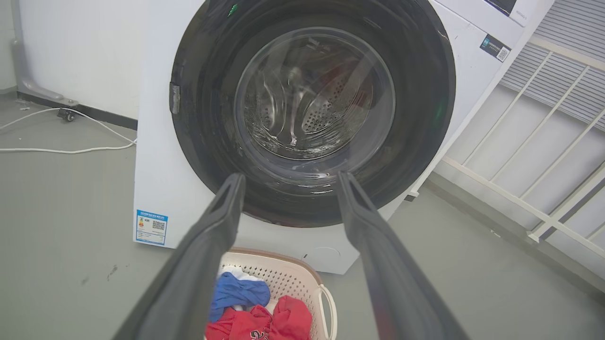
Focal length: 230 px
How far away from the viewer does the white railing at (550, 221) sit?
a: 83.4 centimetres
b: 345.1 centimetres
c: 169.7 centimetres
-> c
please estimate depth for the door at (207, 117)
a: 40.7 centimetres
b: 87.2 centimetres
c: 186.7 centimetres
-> a
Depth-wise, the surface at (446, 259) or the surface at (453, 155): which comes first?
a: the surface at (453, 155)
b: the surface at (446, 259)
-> b
